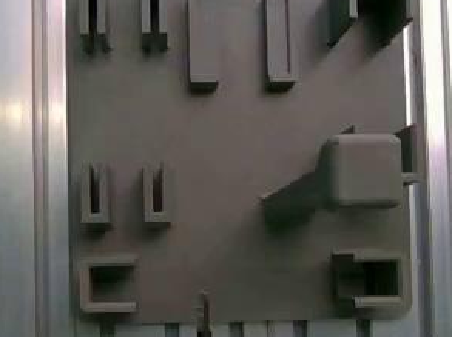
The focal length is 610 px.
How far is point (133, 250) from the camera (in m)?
0.371
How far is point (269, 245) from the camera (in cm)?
37.3
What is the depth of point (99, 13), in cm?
35.4
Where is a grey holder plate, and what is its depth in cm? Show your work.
Location: (222, 88)
Edges: (69, 151), (413, 139)
Apparent size = √((413 - 69)² + (151 - 139)²) = 344 px
Real size ≈ 20.0 cm
Depth = focal length · real size / apparent size = 610 · 20.0 / 344 = 35.5 cm
